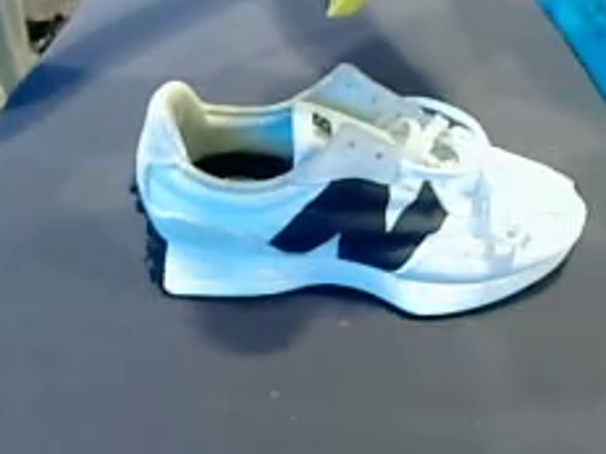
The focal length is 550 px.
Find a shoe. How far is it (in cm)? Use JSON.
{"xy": [355, 200], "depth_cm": 29.2}
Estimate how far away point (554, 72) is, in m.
0.526
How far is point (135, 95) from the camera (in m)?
0.488
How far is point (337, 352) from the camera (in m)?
0.323
